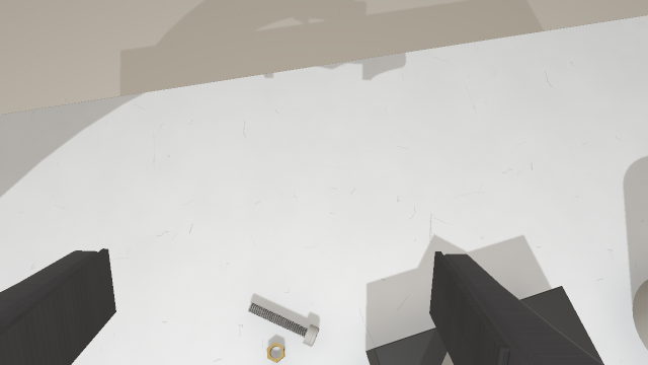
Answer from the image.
the camera and the bolt near (287,323) less than 100 millimetres apart?
=> no
What distance separates the nut near (269,350) from the camera?
=> 313 millimetres
please estimate depth for the spot at (645,72)
=> 435 millimetres
Camera distance of the spot at (484,72)?
=> 434 millimetres
need distance the nut near (269,350) to the bolt near (287,323)
=> 23 millimetres
how far away is the spot at (361,178) from the camera in this shot
=> 382 millimetres
Checking: how far is the spot at (28,160) from my camera right now?
=> 389 millimetres
what's the real distance the spot at (28,160) to the spot at (361,178)
=> 319 millimetres
